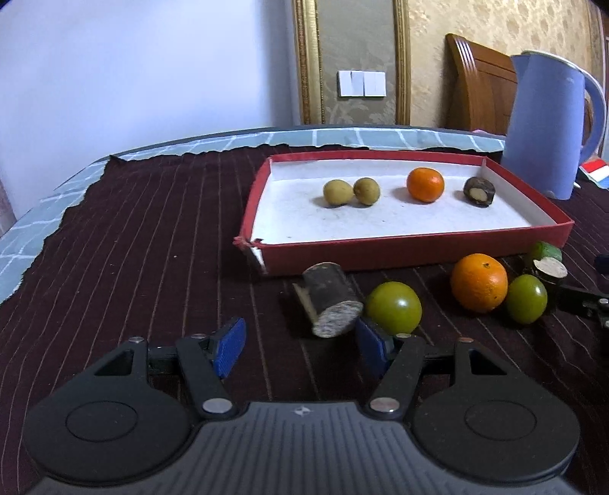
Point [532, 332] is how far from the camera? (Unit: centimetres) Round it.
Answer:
~15 cm.
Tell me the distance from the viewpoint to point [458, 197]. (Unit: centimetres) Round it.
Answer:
~30 cm.
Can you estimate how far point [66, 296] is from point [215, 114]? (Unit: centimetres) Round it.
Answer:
~82 cm.
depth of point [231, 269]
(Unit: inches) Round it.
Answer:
~9 in.
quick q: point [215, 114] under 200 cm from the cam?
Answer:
Yes.
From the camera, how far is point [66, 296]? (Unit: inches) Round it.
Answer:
~8 in.
